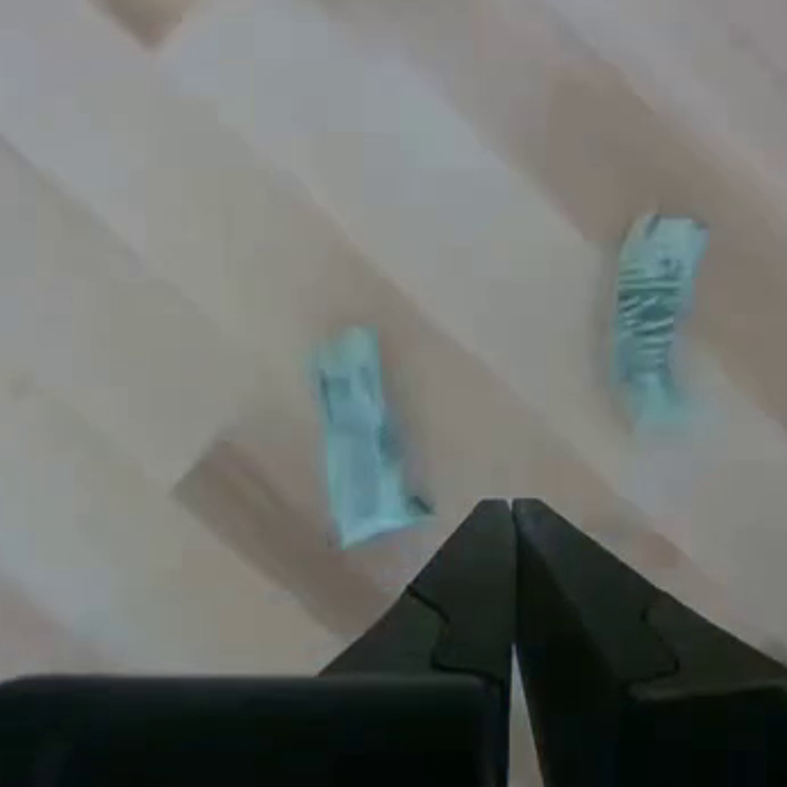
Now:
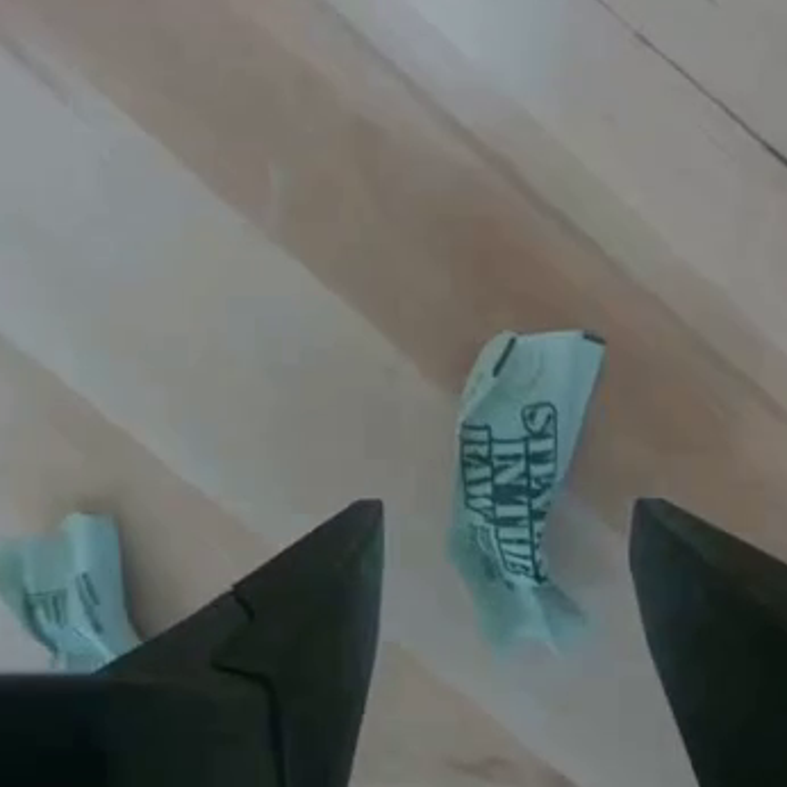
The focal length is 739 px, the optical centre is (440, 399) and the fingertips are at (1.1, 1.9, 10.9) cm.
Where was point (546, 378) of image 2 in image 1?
[675, 245]
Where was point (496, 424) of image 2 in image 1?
[644, 267]
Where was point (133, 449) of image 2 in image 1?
[395, 284]
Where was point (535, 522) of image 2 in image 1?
[666, 333]
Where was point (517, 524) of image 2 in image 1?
[655, 334]
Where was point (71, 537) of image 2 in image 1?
[353, 342]
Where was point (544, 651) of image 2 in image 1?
[662, 433]
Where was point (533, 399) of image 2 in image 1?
[668, 255]
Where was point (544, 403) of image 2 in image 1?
[674, 259]
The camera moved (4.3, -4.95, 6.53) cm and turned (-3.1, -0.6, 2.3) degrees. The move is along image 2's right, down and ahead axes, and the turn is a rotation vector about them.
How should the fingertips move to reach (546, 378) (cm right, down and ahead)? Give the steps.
In image 1: (675, 245)
Lens distortion: small
With the camera's turn undone = (675, 245) rotated by (3.1, 0.6, -2.3) degrees = (679, 192)
Shift in y = 192 - 378 = -186 px
Pixels from centre = 192 - 399 = -207 px
Depth = (focal length · move down - pixels from centre · move ahead) / shift = (739 · (-4.95) - (-207) · 6.53) / (-186) = (-3658.05 - (-1351.71)) / (-186) = -2306.34 / (-186) = 12.4 cm
Right of the camera = (x - centre x) · depth / focal length = (546 - 440) · 12.4 / 739 = 1.8 cm
Down from the camera = (y - centre y) · depth / focal length = (378 - 399) · 12.4 / 739 = -0.4 cm
From the fingertips = (right, down, depth) - fingertips = (1.8, -0.4, 12.4) - (1.1, 1.9, 10.9) = (0.7, -2.3, 1.5) cm
Between the fingers? no
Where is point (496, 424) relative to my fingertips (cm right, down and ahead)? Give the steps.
In image 1: (644, 267)
Lens distortion: small
With the camera's turn undone = (644, 267) rotated by (3.1, 0.6, -2.3) degrees = (648, 216)
Shift in y = 216 - 424 = -208 px
Pixels from centre = 216 - 399 = -183 px
Depth = (focal length · move down - pixels from centre · move ahead) / shift = (739 · (-4.95) - (-183) · 6.53) / (-208) = (-3658.05 - (-1194.99)) / (-208) = -2463.06 / (-208) = 11.8 cm
Right of the camera = (x - centre x) · depth / focal length = (496 - 440) · 11.8 / 739 = 0.9 cm
Down from the camera = (y - centre y) · depth / focal length = (424 - 399) · 11.8 / 739 = 0.4 cm
From the fingertips = (right, down, depth) - fingertips = (0.9, 0.4, 11.8) - (1.1, 1.9, 10.9) = (-0.2, -1.5, 0.9) cm
Between the fingers? maybe
